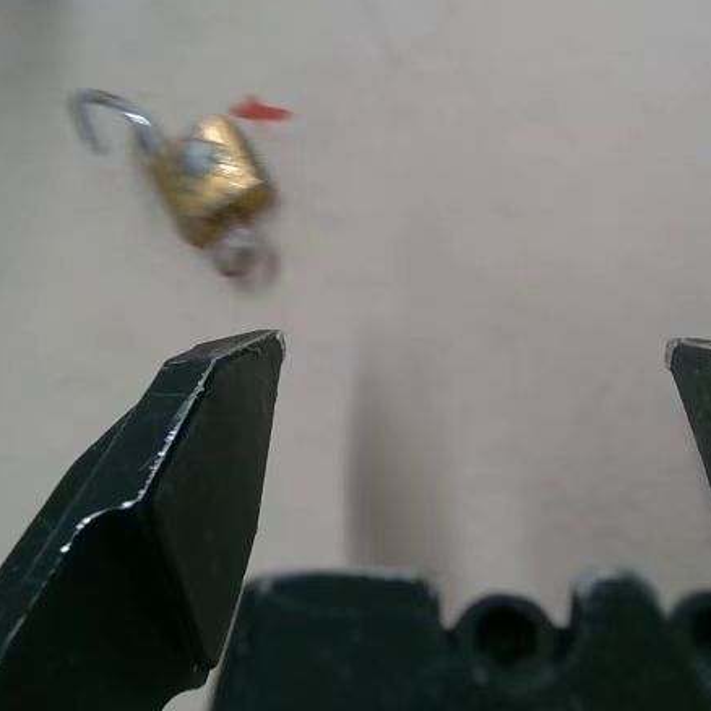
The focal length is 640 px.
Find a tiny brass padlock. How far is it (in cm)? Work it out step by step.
Pixel: (206, 174)
Edge pixels: (156, 185), (224, 116)
Apparent span = sqrt((224 - 156)^2 + (185 - 116)^2) = 97 px
Real span ≈ 2.3 cm
Depth = focal length * real span / apparent span = 640 * 2.3 / 97 = 15.2 cm
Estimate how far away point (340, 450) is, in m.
0.126
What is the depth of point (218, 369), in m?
0.074
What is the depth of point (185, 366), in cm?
7.5
